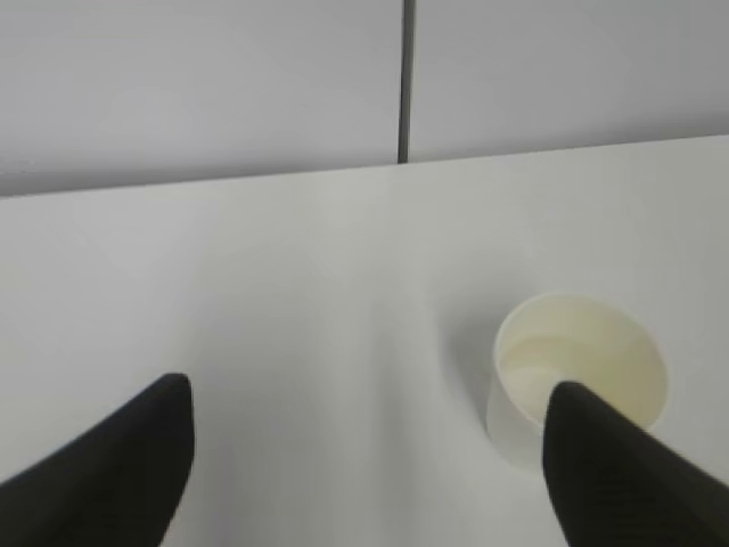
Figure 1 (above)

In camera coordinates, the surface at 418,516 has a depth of 283 millimetres.
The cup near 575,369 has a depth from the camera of 303 millimetres.
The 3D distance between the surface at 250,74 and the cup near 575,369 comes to 272 millimetres.
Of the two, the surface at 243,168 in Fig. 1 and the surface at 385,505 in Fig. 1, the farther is the surface at 243,168 in Fig. 1.
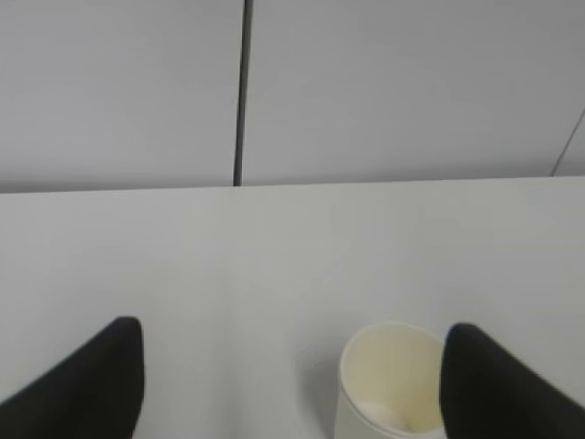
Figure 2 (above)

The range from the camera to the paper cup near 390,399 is 367 millimetres.
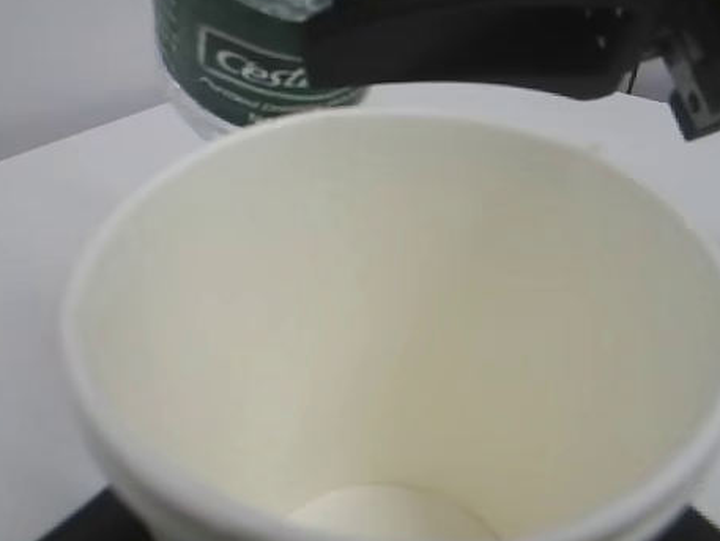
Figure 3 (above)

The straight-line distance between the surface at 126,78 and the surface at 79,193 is 132 millimetres.
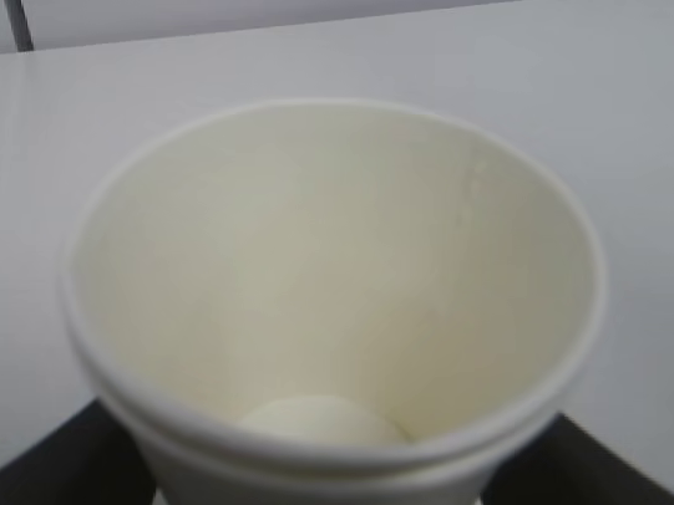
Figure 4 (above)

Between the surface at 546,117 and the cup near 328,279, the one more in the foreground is the cup near 328,279.
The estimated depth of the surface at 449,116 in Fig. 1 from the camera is 421 millimetres.
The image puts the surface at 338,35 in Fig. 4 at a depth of 363 millimetres.
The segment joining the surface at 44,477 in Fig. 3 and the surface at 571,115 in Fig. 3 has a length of 466 millimetres.
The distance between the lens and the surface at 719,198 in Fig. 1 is 405 millimetres.
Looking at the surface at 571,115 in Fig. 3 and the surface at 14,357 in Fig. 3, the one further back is the surface at 571,115 in Fig. 3.
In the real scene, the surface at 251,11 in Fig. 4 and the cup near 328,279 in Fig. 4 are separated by 291 millimetres, point to point.
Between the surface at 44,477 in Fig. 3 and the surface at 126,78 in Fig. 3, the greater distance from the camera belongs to the surface at 126,78 in Fig. 3.
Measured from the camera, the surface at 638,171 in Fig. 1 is 423 millimetres away.
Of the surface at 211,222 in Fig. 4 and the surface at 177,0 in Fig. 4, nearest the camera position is the surface at 211,222 in Fig. 4.
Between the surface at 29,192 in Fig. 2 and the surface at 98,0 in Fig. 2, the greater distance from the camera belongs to the surface at 29,192 in Fig. 2.
